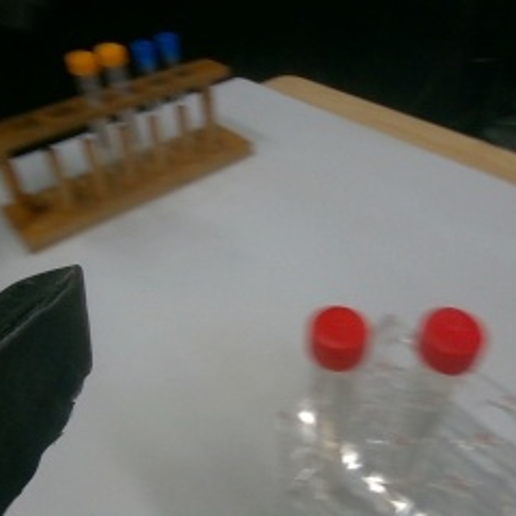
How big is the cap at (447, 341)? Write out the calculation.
Real span ≈ 2.2 cm
Edge pixels: (434, 369), (463, 311)
Apparent span = √((463 − 434)² + (369 − 311)²) = 65 px
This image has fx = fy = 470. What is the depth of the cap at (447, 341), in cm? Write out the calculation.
Distance from the camera = focal length × real span ÷ apparent span = 470 × 2.2 ÷ 65 = 15.9 cm
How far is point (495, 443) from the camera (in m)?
0.182
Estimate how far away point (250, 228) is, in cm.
40.1
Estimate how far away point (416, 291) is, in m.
0.340
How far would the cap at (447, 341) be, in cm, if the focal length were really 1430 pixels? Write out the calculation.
Distance from the camera = focal length × real span ÷ apparent span = 1430 × 2.2 ÷ 65 = 48.4 cm
